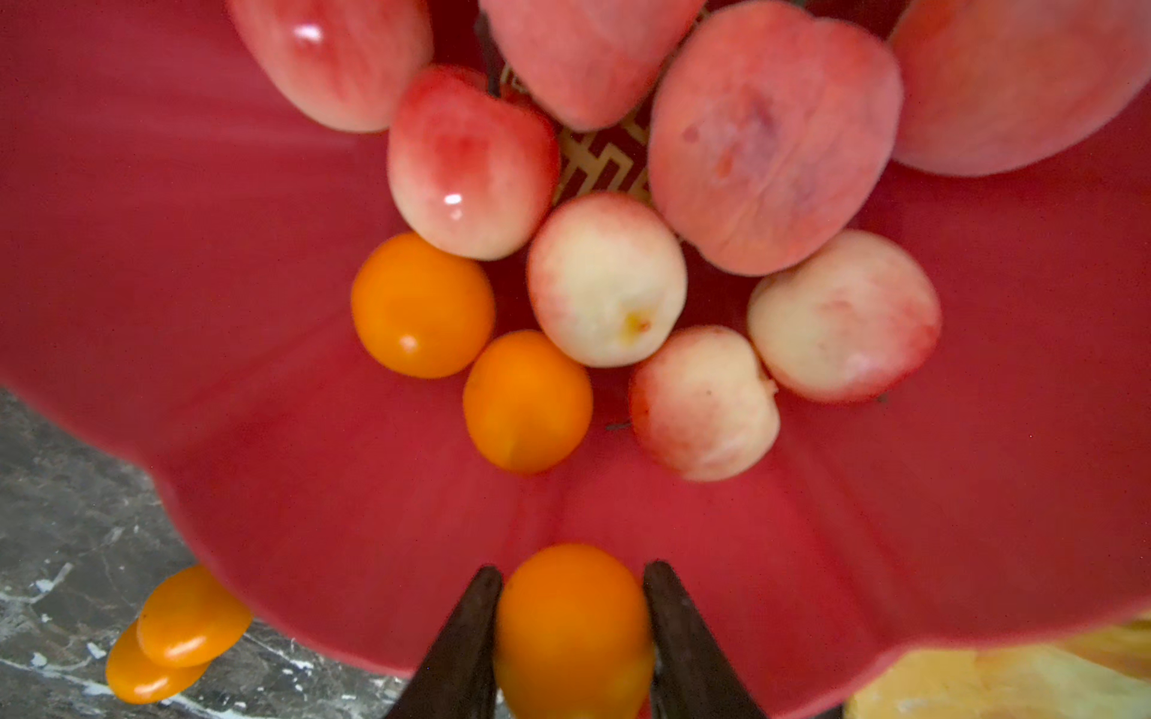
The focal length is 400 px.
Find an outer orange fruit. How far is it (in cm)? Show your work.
Location: (573, 622)
Edge pixels: (496, 631), (650, 631)
Apparent size = 650 − 496 = 154 px
Actual size ≈ 3.0 cm
Distance from the camera = focal length × actual size / apparent size = 400 × 3.0 / 154 = 7.8 cm
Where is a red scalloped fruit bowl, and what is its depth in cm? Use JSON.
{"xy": [941, 515], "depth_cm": 8.7}
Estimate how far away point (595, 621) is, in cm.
7.4
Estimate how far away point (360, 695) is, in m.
0.19
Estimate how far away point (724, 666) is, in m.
0.07
